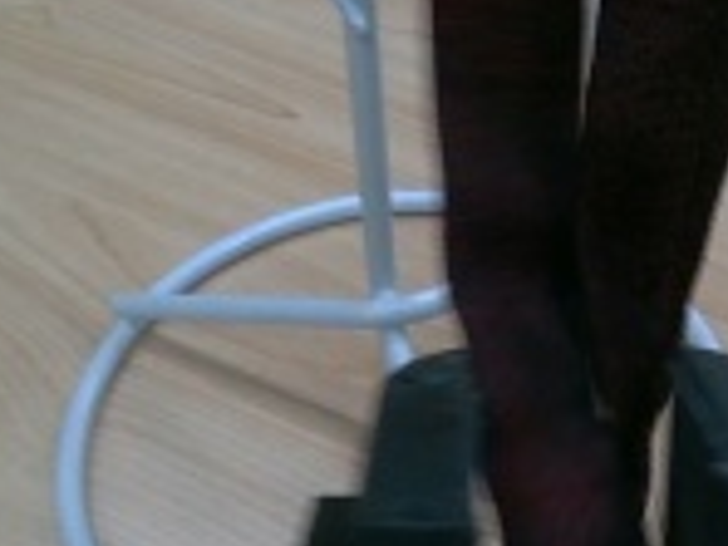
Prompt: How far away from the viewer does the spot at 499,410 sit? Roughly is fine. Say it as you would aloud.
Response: ten centimetres

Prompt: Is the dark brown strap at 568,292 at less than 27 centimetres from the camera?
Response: yes

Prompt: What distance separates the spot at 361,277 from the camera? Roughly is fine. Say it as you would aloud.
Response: twenty-five centimetres

